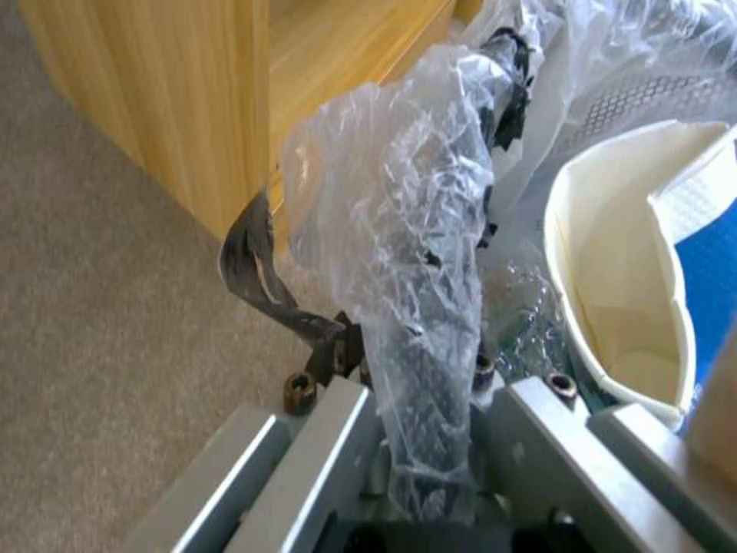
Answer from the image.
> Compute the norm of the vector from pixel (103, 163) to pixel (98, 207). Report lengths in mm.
56 millimeters
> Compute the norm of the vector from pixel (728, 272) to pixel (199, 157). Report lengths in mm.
430 millimeters
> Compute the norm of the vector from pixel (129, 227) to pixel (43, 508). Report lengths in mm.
249 millimeters
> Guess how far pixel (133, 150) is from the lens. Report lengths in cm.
49.7 centimeters
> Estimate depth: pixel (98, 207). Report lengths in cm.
48.1 centimeters
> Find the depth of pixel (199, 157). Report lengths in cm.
40.3 centimeters
